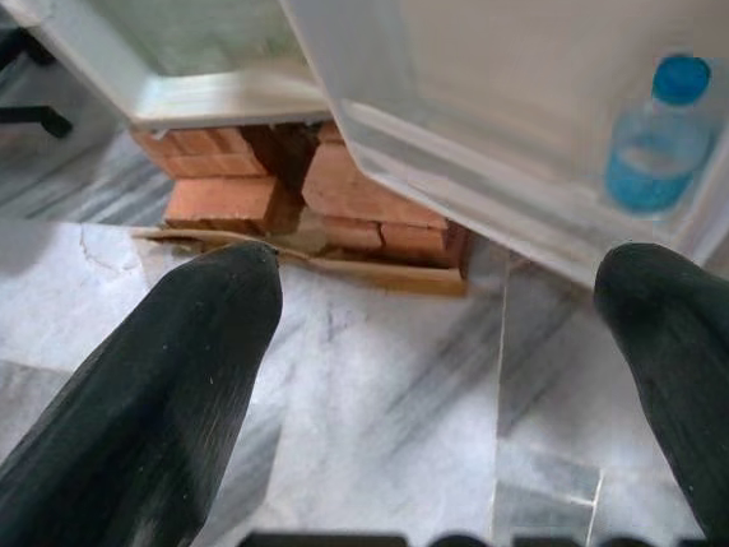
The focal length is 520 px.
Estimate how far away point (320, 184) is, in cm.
74.6
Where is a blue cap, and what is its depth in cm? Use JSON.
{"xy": [681, 75], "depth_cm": 28.4}
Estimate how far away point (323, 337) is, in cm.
84.2
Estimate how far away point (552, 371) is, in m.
0.75
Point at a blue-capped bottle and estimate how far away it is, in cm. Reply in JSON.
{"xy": [664, 138], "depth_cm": 32.3}
